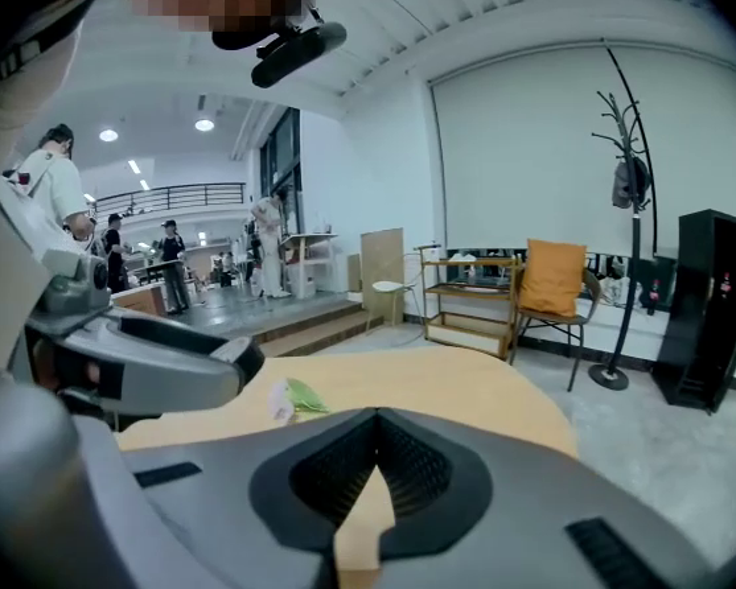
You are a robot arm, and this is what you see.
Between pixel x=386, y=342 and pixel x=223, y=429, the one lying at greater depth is pixel x=386, y=342.
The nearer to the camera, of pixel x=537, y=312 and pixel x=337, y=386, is pixel x=337, y=386.
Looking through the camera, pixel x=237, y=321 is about 1.7 meters away.
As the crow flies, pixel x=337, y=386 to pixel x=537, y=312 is 1.2 meters.
